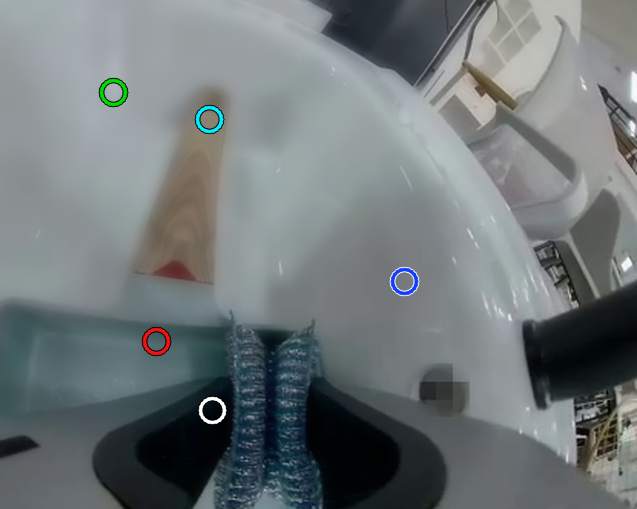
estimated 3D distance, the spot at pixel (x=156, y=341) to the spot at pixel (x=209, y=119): 6 inches
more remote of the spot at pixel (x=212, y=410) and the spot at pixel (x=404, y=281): The spot at pixel (x=404, y=281)
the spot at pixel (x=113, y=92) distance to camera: 4 inches
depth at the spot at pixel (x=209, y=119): 5 inches
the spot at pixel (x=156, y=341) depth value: 4 inches
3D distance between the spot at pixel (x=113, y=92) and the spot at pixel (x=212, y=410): 9 inches
